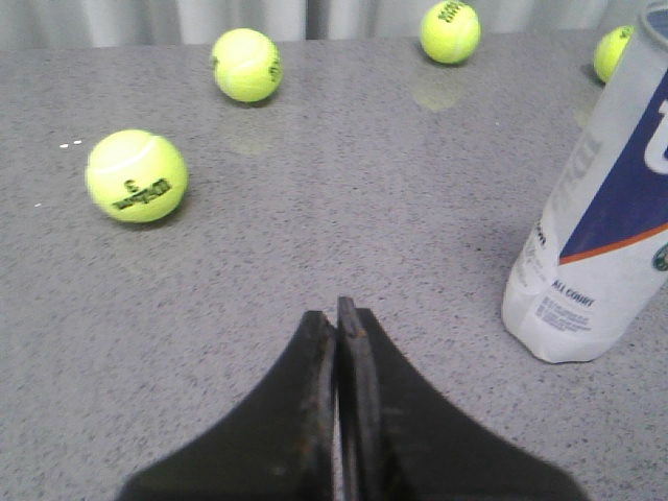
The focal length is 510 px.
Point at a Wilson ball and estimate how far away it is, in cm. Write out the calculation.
Pixel: (451, 25)
Endpoints: (421, 31), (480, 31)
Span in the image = 480 − 421 = 59 px
Actual span ≈ 6.5 cm
Distance = focal length × actual span / span in the image = 510 × 6.5 / 59 = 56.2 cm
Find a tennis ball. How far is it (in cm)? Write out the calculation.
Pixel: (136, 171)
Endpoints: (136, 129), (136, 221)
Span in the image = 221 − 129 = 92 px
Actual span ≈ 6.6 cm
Distance = focal length × actual span / span in the image = 510 × 6.6 / 92 = 36.6 cm
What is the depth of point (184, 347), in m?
0.330
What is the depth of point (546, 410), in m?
0.315
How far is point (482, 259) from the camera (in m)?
0.404
